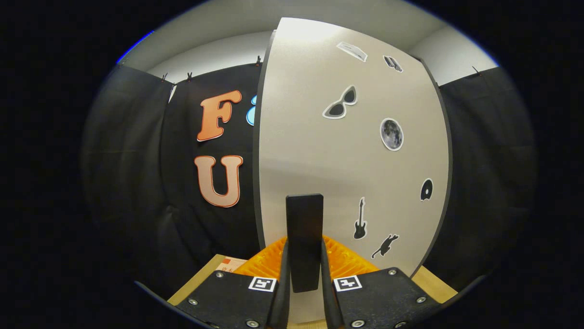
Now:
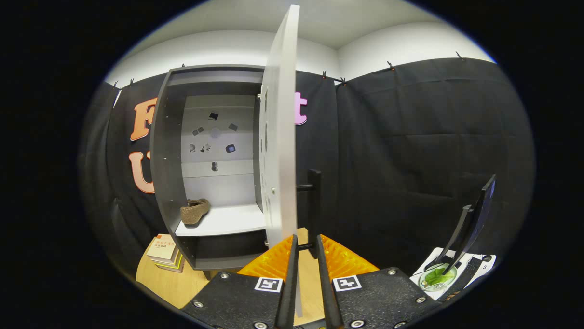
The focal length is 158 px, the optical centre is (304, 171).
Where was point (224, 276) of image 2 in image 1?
on the gripper
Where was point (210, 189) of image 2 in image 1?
hidden
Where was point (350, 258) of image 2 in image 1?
on the gripper
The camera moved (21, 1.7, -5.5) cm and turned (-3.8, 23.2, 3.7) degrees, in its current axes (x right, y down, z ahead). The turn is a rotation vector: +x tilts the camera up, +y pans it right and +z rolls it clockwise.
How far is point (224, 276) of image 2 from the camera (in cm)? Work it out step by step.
Same point in image 1: it moves with the camera, so can't triangulate
Depth by eye: about 6.2 cm
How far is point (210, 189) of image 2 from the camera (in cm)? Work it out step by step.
Same point in image 1: hidden, so can't triangulate
Depth by eye: about 62.1 cm
